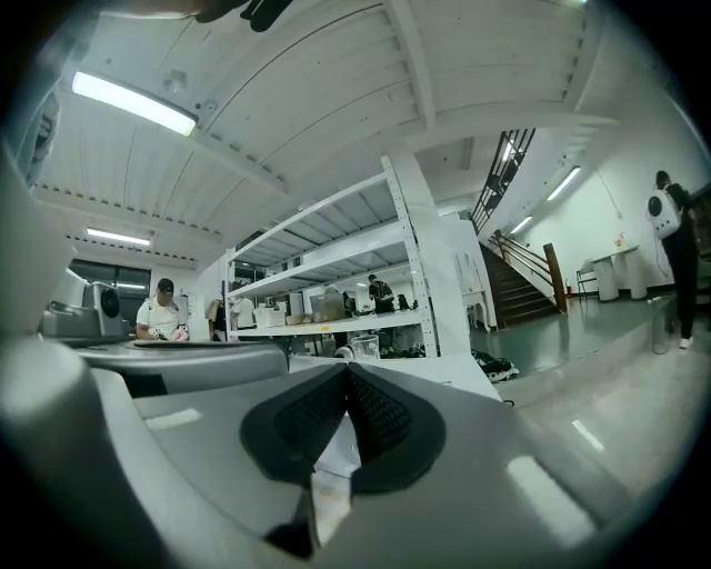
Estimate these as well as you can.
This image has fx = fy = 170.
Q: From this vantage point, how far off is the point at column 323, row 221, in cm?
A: Close to 136.0cm.
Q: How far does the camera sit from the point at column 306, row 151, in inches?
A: Estimated at 63.8in.
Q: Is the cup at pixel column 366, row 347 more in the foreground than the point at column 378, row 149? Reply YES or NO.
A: YES.
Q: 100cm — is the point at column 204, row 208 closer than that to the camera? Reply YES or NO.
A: NO.
